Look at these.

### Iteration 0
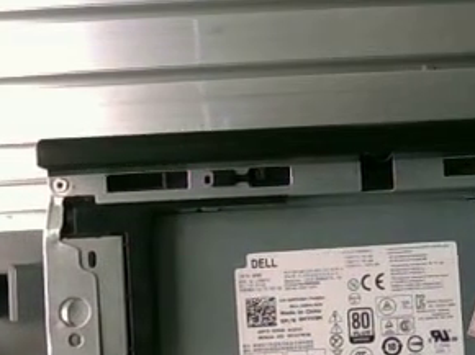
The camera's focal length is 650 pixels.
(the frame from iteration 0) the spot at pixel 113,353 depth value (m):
0.208

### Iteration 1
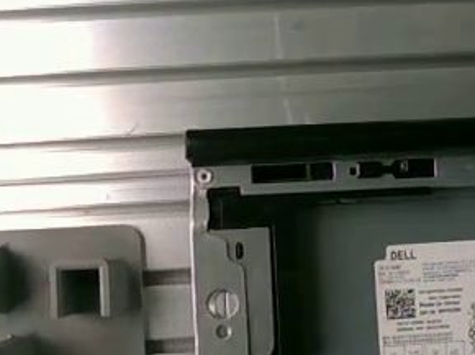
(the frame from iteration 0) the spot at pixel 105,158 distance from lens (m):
0.216

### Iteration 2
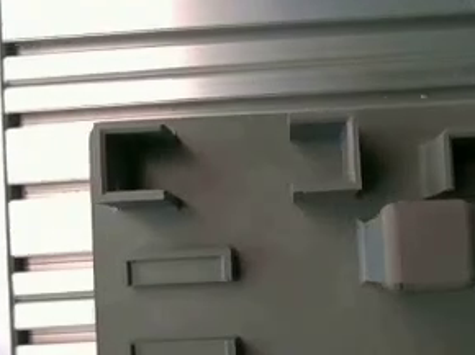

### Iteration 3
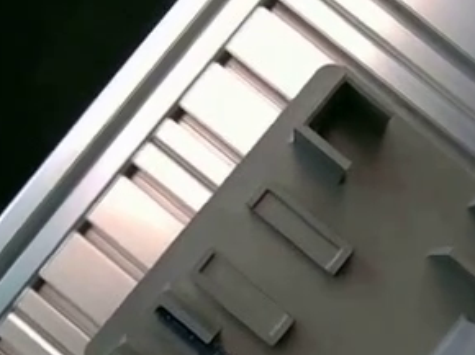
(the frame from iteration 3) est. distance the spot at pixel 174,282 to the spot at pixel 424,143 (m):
0.151

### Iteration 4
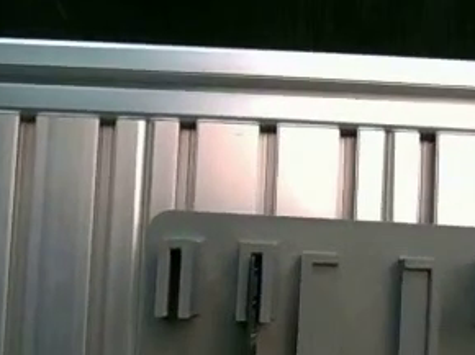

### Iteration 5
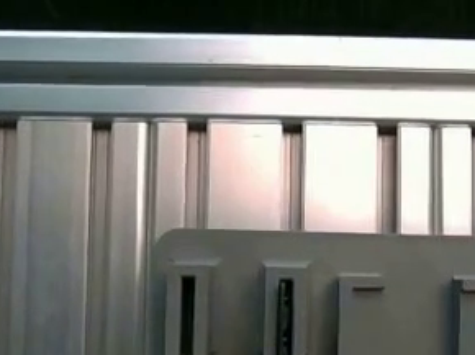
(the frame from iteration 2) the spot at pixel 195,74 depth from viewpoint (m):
0.364
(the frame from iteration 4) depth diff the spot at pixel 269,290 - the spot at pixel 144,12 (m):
-0.900
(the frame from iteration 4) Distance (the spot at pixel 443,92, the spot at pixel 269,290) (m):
0.134
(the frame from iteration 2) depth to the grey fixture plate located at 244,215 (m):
0.345
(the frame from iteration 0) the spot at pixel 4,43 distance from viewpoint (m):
0.399
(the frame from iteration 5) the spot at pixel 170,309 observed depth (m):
0.238
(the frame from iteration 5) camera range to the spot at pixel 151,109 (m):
0.276
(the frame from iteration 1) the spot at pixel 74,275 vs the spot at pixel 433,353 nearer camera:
spot at pixel 433,353
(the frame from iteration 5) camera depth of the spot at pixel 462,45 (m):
0.276
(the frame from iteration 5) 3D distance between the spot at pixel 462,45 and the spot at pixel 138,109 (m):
0.139
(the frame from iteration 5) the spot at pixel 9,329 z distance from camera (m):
0.266
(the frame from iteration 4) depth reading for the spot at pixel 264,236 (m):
0.310
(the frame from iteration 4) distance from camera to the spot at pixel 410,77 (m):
0.325
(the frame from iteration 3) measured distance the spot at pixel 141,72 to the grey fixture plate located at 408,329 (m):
0.199
